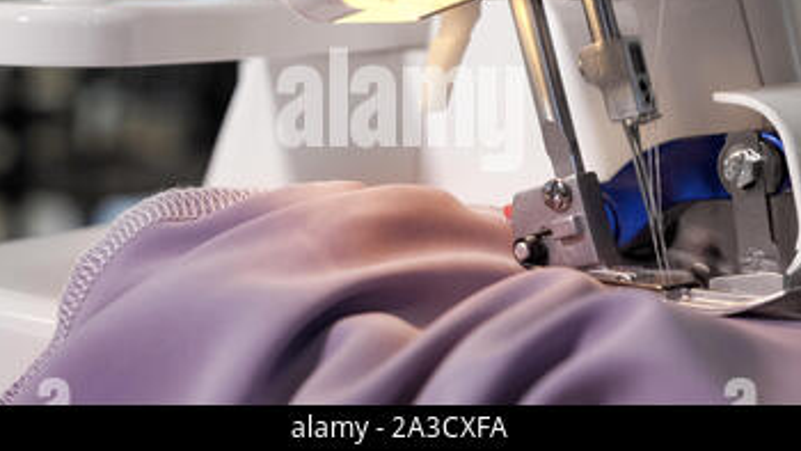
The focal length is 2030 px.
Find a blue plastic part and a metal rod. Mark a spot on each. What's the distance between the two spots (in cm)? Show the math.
Blue plastic part: at (676, 182), depth ≈ 54.5 cm
Metal rod: at (545, 78), depth ≈ 52.2 cm
Gap across the image ≈ 4.5 cm
Depth gap = 54.5 - 52.2 = 2.3 cm
Straight-line distance = sqrt(gap across the image^2 + depth gap^2) = sqrt(4.5^2 + 2.3^2) = 5.1 cm
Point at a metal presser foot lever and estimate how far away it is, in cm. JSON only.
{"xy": [570, 188], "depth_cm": 51.8}
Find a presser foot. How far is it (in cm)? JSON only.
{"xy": [712, 291], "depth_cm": 51.4}
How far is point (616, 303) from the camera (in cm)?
44.2
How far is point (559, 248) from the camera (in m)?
0.525
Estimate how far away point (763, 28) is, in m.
0.537
